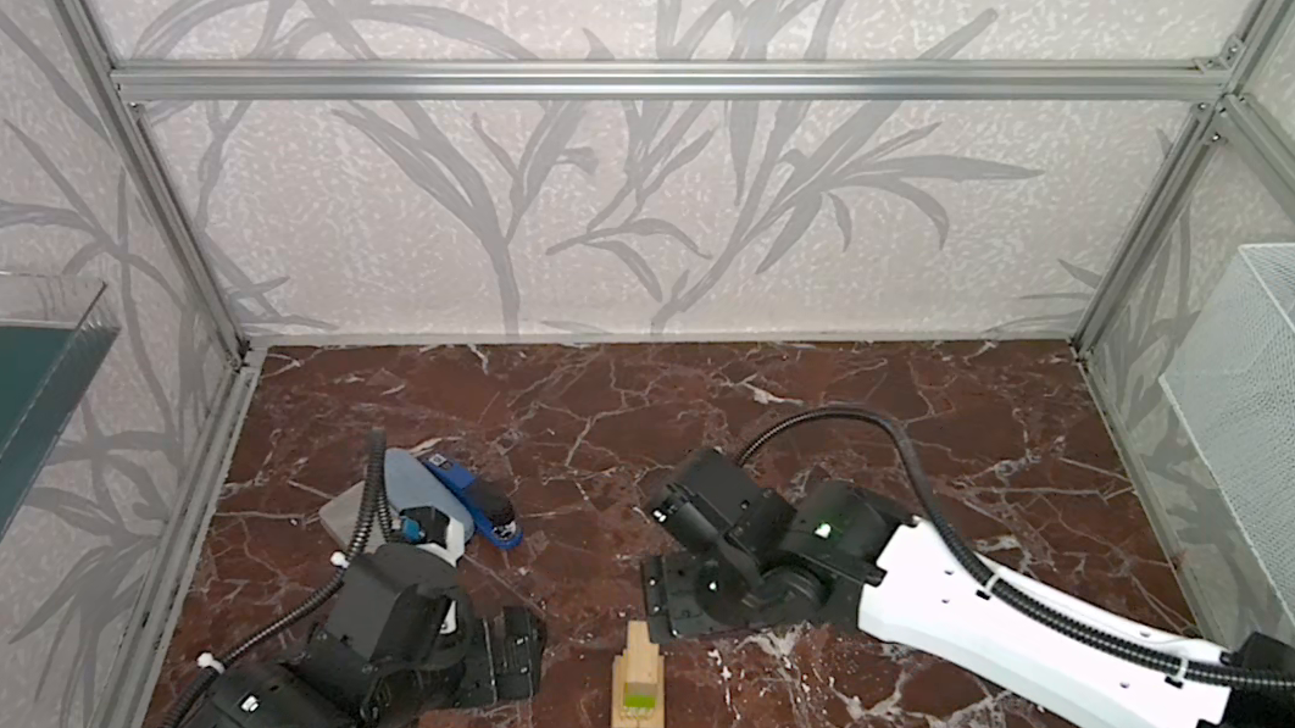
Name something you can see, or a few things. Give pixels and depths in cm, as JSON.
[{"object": "blue black tool", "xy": [492, 513], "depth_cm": 101.2}]
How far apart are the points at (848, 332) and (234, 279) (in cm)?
84.7
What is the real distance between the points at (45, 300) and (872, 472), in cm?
92.4
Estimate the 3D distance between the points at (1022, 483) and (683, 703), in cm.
50.9
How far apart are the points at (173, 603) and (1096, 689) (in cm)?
92.9
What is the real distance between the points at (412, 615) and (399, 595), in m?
0.02
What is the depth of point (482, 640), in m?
0.64
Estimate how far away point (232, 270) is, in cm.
118.6
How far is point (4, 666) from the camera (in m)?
0.83
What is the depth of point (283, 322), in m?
1.25
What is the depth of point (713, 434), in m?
1.14
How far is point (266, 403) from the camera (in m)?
1.18
